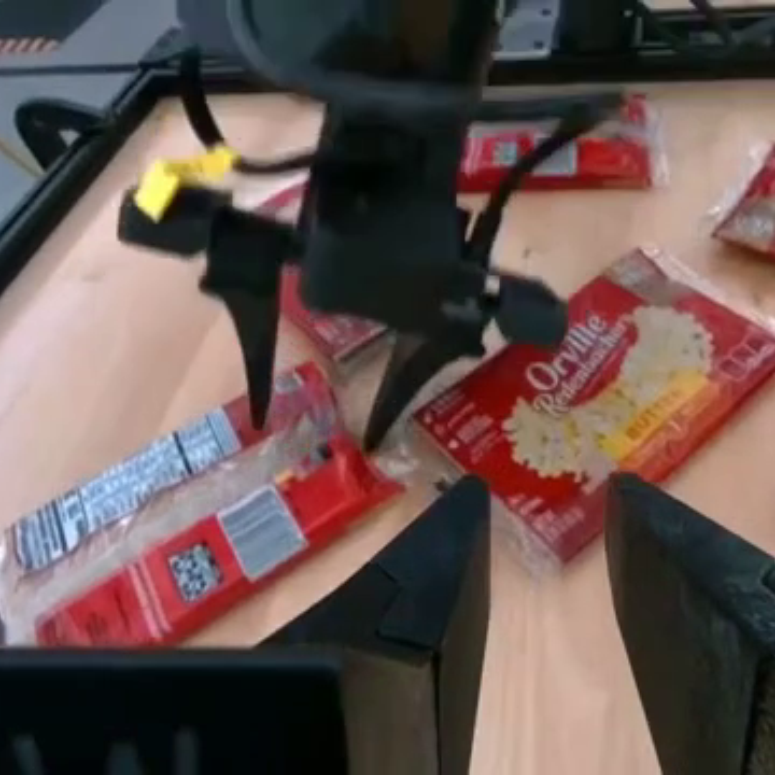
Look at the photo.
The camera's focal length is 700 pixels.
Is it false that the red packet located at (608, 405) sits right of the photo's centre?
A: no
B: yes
A

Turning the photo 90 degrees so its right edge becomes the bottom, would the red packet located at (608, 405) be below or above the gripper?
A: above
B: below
B

